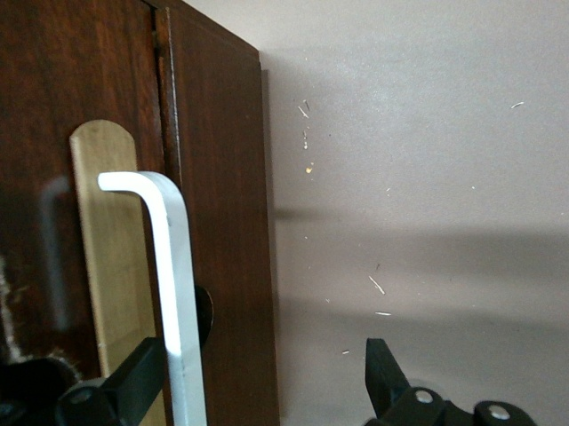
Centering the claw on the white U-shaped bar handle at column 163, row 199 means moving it 1 inch left and 3 inches up.
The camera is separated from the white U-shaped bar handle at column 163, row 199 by 5 inches.
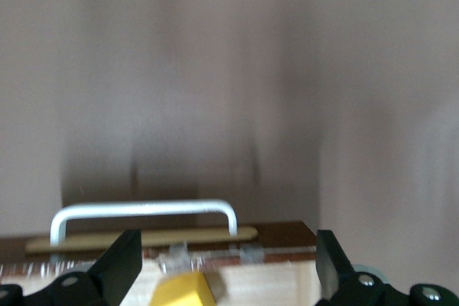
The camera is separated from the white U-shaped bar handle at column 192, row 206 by 13 inches.
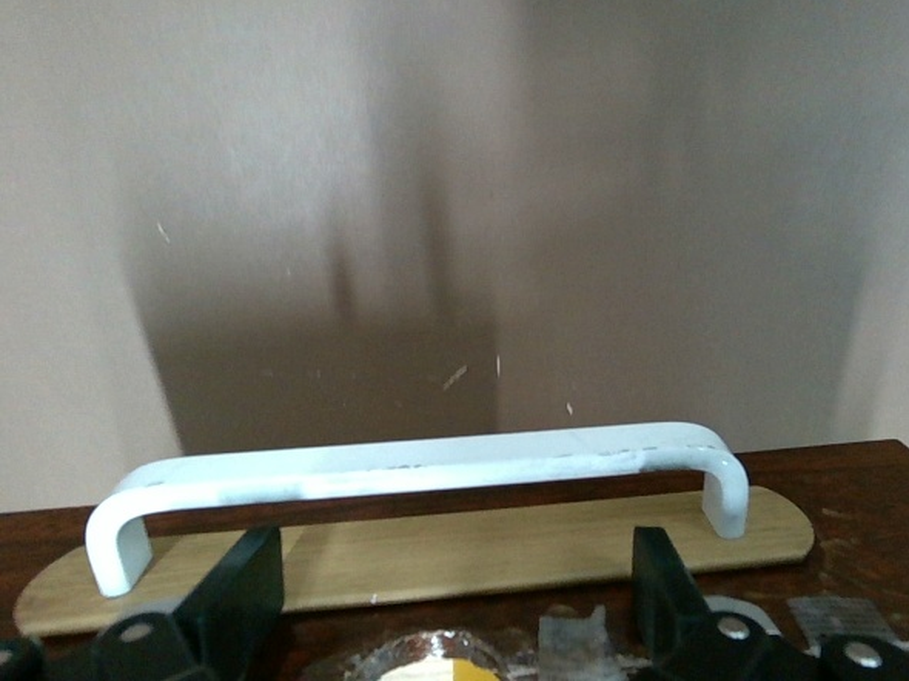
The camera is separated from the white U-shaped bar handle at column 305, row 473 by 6 inches.
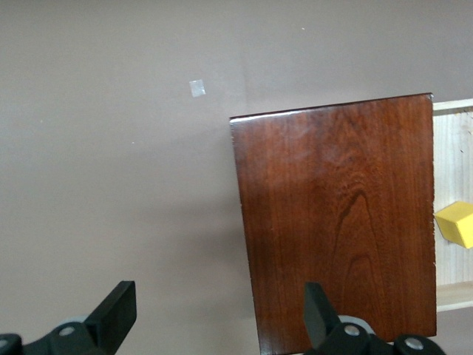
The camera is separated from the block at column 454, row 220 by 17 inches.
